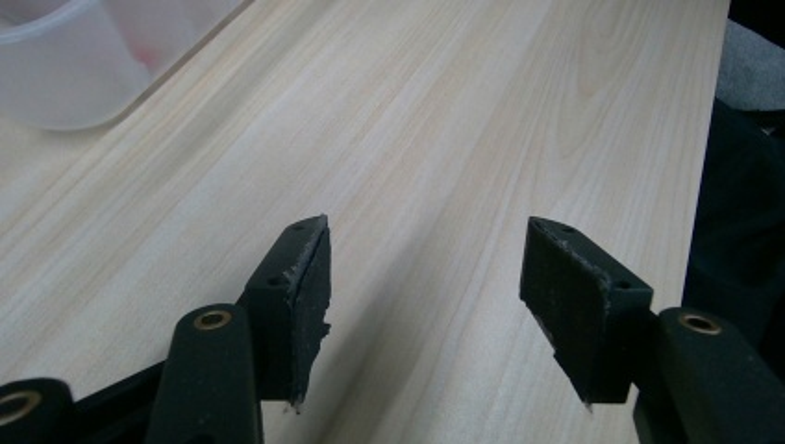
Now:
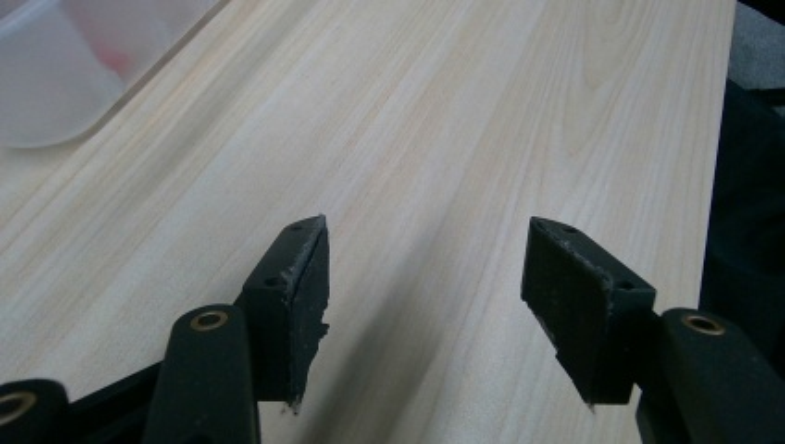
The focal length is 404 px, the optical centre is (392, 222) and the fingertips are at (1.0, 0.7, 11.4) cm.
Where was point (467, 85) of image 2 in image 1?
[467, 89]
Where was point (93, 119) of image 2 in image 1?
[121, 107]
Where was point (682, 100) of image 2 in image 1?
[671, 111]
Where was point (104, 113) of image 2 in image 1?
[131, 102]
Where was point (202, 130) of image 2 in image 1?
[220, 121]
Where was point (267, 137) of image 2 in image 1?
[280, 130]
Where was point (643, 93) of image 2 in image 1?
[634, 102]
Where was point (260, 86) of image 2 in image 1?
[274, 83]
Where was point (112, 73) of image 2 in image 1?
[141, 65]
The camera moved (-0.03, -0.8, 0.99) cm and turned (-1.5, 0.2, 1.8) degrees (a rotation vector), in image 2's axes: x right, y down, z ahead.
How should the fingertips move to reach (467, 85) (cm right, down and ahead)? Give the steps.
Same point in image 1: (467, 89)
Lens distortion: small
Corrected for the turn = (467, 89) rotated by (1.5, -0.2, -1.8) degrees = (462, 75)
Parallax in y = 75 - 85 = -10 px
Pixels from centre = 75 - 222 = -147 px
Depth = (focal length * move down - pixels from centre * move ahead) / parallax = (404 * (-0.8) - (-147) * 0.99) / (-10) = (-323.2 - (-145.53)) / (-10) = -177.67 / (-10) = 17.8 cm
Right of the camera = (x - centre x) * depth / focal length = (467 - 392) * 17.8 / 404 = 3.3 cm
Down from the camera = (y - centre y) * depth / focal length = (85 - 222) * 17.8 / 404 = -6.0 cm
From the fingertips = (right, down, depth) - fingertips = (3.3, -6.0, 17.8) - (1.0, 0.7, 11.4) = (2.3, -6.7, 6.4) cm
Would the fingertips close on that exact spot? no
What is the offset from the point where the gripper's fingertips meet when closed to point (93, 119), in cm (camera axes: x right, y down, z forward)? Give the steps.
Same point in image 1: (121, 107)
Lens distortion: small
Corrected for the turn = (121, 107) rotated by (1.5, -0.2, -1.8) degrees = (113, 104)
Parallax in x = 113 - 93 = 20 px
Pixels from centre = 113 - 392 = -279 px
Depth = (focal length * move right - pixels from centre * move ahead) / parallax = (404 * (-0.03) - (-279) * 0.99) / 20 = (-12.12 - (-276.21)) / 20 = 264.09 / 20 = 13.2 cm
Right of the camera = (x - centre x) * depth / focal length = (93 - 392) * 13.2 / 404 = -9.8 cm
Down from the camera = (y - centre y) * depth / focal length = (119 - 222) * 13.2 / 404 = -3.4 cm
From the fingertips = (right, down, depth) - fingertips = (-9.8, -3.4, 13.2) - (1.0, 0.7, 11.4) = (-10.8, -4.1, 1.8) cm
Would the fingertips close on that exact spot? no
